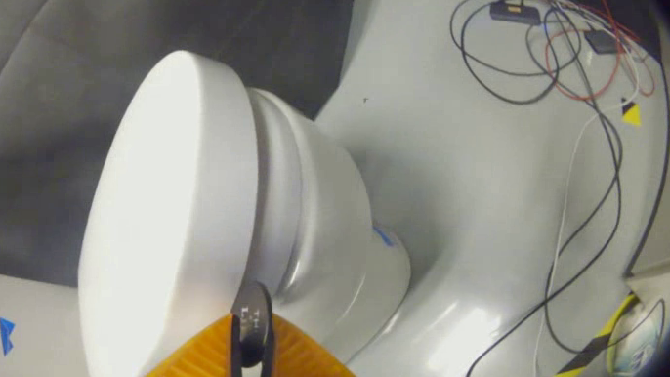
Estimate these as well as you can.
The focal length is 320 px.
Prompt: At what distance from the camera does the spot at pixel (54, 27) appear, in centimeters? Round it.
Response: 35 centimetres

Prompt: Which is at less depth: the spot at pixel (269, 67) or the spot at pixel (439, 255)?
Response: the spot at pixel (439, 255)

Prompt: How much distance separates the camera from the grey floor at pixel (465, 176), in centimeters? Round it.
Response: 60 centimetres

